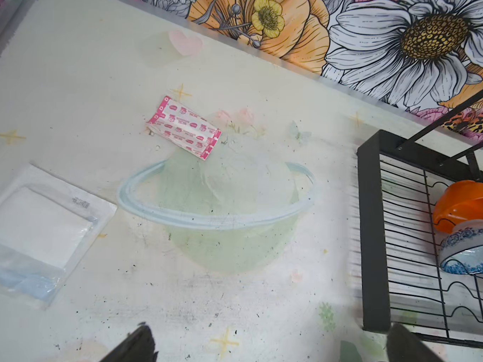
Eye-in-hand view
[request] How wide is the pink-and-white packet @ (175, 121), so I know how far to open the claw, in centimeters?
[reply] 5.4 cm
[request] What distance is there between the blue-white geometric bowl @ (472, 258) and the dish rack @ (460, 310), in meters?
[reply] 0.089 m
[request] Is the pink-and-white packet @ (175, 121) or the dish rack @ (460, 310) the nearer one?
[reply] the pink-and-white packet
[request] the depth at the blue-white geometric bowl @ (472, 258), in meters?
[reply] 0.391 m
